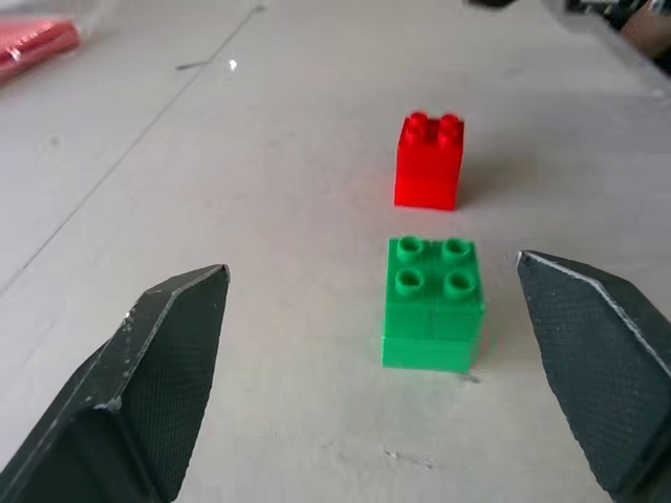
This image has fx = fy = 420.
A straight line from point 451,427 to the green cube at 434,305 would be 42mm long.
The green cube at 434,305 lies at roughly 135mm from the camera.
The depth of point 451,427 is 137mm.
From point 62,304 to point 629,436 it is 213mm.
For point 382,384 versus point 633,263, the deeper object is point 633,263.
